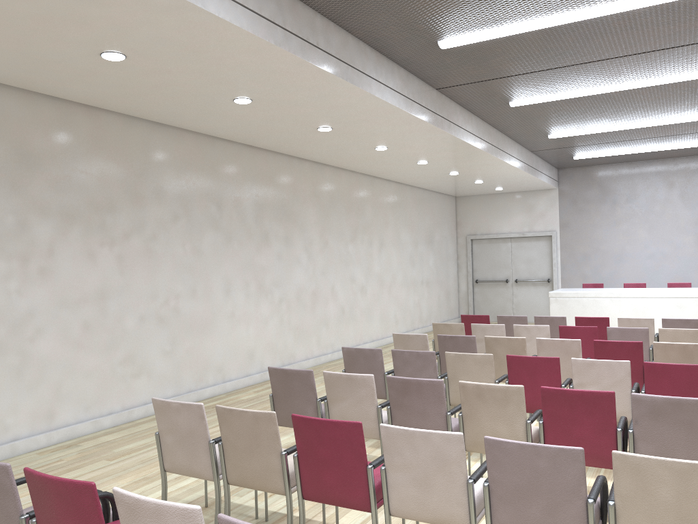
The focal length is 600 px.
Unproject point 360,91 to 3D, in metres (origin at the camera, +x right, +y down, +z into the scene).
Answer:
(0.12, -1.77, 6.28)

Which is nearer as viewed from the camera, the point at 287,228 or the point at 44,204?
the point at 44,204

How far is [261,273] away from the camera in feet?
30.0

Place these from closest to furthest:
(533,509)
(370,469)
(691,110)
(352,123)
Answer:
(533,509) → (370,469) → (352,123) → (691,110)

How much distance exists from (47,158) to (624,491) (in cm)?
587

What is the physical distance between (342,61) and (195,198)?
3.06 m

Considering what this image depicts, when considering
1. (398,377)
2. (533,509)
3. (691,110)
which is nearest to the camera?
(533,509)

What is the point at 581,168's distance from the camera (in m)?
15.3

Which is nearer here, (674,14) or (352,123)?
(674,14)

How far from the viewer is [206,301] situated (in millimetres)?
8074

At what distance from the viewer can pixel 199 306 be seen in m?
7.96

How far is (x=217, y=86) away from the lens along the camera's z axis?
19.6 ft

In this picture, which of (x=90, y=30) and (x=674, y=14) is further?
(x=674, y=14)

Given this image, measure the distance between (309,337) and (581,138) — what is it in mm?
6445

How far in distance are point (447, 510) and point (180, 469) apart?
182 centimetres

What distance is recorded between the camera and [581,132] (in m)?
11.0

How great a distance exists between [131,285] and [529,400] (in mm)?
4540

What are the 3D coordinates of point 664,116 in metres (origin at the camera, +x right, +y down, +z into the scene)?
(5.20, -2.41, 9.97)

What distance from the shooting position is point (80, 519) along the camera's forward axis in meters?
2.44

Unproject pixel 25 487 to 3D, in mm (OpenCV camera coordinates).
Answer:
(-2597, 1804, 4854)

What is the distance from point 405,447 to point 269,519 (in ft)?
5.12

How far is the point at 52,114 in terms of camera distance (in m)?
6.17

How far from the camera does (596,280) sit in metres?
15.1
